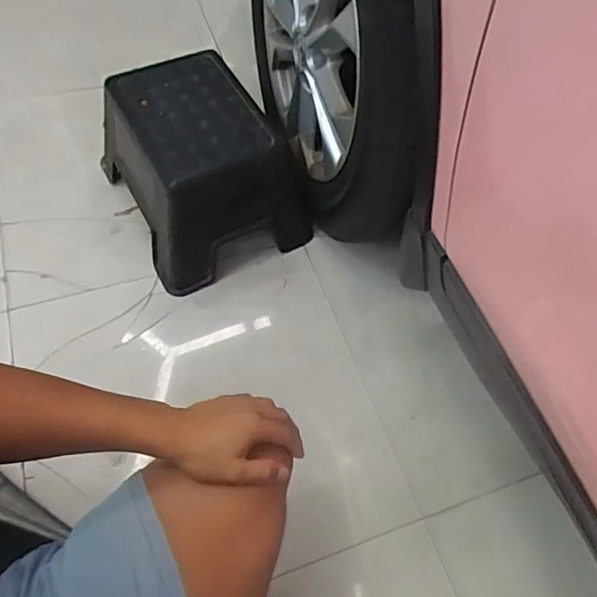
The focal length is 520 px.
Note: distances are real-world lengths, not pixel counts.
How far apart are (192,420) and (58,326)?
636 mm

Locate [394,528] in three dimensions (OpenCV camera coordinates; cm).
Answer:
(15.5, 37.4, 84.0)

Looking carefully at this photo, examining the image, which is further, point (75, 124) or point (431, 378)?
point (75, 124)

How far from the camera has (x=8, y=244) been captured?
3.551ft

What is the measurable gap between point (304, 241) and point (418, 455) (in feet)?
1.560

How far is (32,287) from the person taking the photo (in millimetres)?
1039

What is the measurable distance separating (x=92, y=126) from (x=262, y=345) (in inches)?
34.66

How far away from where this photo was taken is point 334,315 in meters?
1.020

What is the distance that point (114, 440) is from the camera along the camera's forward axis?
0.474 m

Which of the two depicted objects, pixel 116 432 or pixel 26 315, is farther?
pixel 26 315

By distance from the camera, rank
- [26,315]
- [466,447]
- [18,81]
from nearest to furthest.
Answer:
[466,447]
[26,315]
[18,81]

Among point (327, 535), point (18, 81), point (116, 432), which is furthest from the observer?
point (18, 81)

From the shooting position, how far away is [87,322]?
1.008 metres

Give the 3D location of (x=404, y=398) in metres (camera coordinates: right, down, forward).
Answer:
(0.196, 0.185, 0.953)

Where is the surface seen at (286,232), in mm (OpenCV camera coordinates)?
(-24, -136, 1062)

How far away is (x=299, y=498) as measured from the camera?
2.788 ft

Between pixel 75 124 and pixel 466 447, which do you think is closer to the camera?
pixel 466 447

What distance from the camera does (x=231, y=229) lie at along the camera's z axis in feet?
3.183

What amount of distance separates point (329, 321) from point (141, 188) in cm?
45.7

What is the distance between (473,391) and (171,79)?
84.6cm

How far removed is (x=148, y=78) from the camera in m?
1.009

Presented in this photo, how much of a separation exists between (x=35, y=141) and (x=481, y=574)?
5.051 feet

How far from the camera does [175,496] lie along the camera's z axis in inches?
19.57
